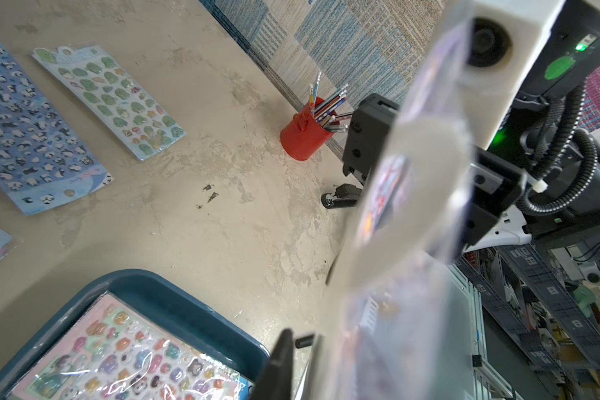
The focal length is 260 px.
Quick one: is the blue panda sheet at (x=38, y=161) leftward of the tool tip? Yep.
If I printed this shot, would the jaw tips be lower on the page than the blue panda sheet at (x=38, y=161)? Yep.
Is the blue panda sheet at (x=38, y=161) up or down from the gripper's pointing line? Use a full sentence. To aim directly at the blue panda sheet at (x=38, y=161), the end effector must shift, in its own frame, down.
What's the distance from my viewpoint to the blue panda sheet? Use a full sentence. The blue panda sheet appears at a camera distance of 0.32 m.
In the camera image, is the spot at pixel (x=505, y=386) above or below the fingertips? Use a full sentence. In the camera image, the spot at pixel (x=505, y=386) is below the fingertips.
